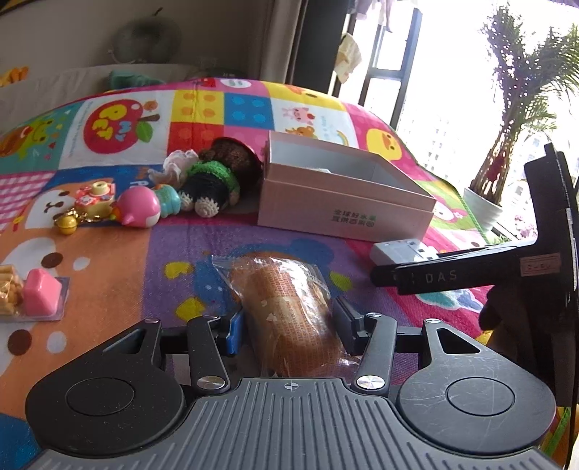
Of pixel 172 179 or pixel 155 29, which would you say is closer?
pixel 172 179

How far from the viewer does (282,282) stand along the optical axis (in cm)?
12.9

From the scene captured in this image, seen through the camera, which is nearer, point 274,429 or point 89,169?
point 274,429

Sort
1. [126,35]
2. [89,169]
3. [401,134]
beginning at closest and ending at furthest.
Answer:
[89,169] → [126,35] → [401,134]

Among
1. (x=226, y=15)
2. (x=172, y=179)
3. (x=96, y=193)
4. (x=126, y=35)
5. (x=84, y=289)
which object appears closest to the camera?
(x=84, y=289)

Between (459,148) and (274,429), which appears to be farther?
(459,148)

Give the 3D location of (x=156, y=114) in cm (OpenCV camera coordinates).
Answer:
(-24.1, -22.3, 40.9)

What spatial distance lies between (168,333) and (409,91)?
3061 mm

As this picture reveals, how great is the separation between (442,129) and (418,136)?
296 mm

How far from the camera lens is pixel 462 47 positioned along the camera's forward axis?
162.8 centimetres

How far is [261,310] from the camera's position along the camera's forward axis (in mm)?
118

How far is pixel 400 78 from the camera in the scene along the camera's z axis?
2346 mm

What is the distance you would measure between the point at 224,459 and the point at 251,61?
45.47 inches

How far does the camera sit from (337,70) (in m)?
1.407

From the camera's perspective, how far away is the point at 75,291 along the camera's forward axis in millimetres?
148

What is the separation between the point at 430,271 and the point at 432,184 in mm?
529

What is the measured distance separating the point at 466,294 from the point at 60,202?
18.94 inches

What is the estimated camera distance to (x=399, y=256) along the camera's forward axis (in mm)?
250

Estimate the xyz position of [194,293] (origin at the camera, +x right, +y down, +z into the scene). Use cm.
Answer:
(-6.7, 3.9, 18.2)

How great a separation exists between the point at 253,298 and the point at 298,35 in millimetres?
972

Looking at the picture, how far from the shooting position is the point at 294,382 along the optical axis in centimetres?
6.2

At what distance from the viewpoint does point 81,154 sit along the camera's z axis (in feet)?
1.105

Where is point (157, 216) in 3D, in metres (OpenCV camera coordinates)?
(-0.123, -0.020, 0.230)
